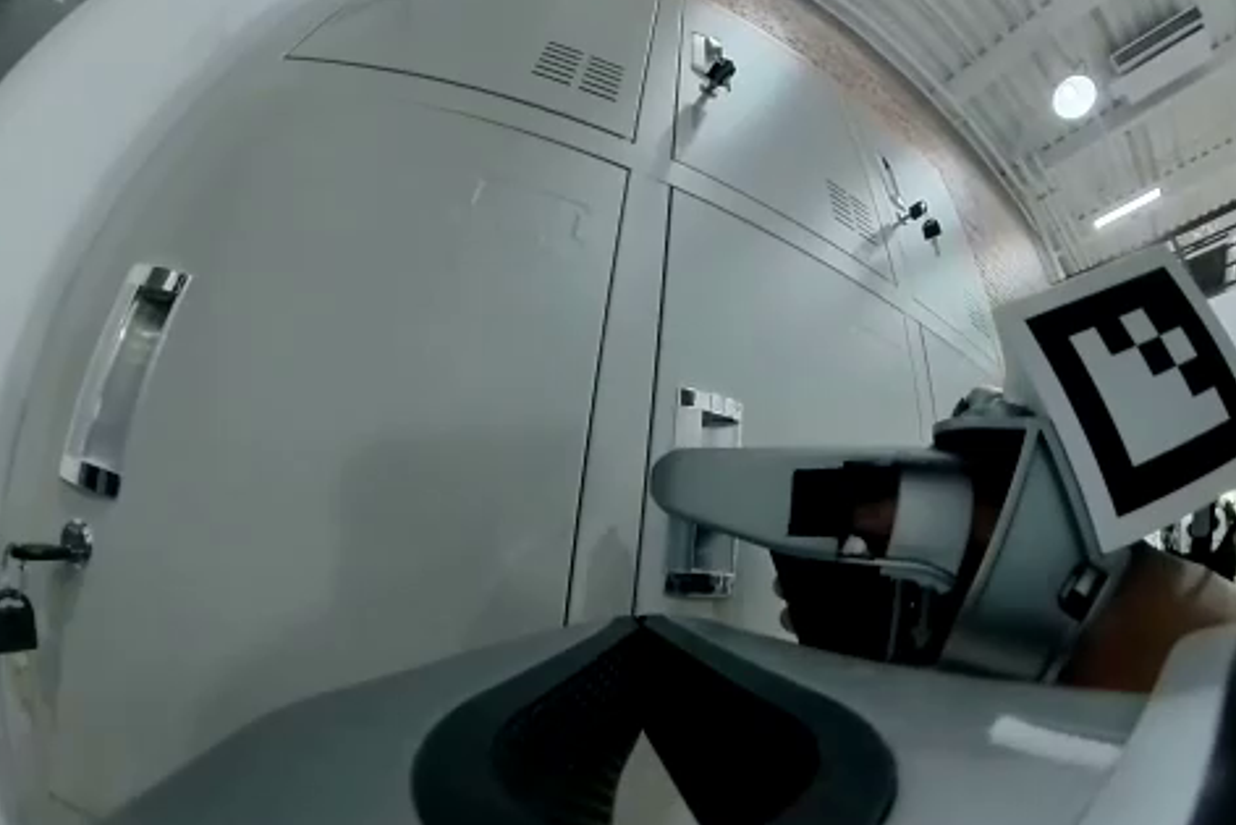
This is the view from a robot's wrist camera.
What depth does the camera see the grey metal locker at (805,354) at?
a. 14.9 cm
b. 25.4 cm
b
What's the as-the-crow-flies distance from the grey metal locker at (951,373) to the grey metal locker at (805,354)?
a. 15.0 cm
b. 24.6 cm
b
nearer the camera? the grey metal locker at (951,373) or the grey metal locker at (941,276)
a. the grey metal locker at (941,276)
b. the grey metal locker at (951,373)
b
